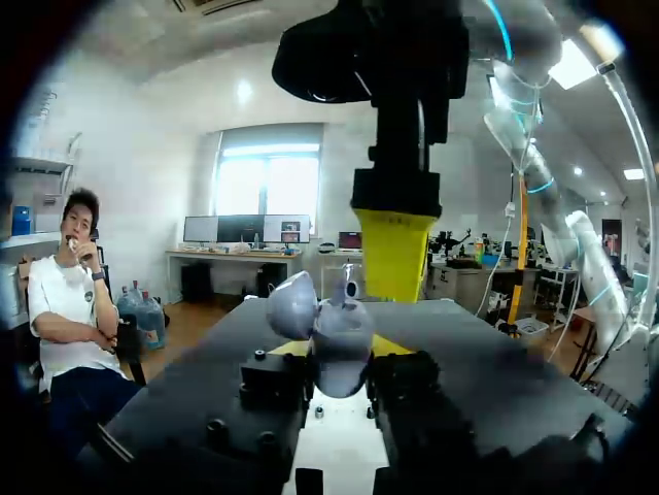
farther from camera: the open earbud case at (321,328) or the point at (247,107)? point at (247,107)
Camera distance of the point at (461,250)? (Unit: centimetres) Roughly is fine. 247
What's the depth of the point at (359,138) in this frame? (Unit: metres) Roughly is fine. 2.77
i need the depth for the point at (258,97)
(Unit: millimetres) 1961
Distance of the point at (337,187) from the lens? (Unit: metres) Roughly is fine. 2.82
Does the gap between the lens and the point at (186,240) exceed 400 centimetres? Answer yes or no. no
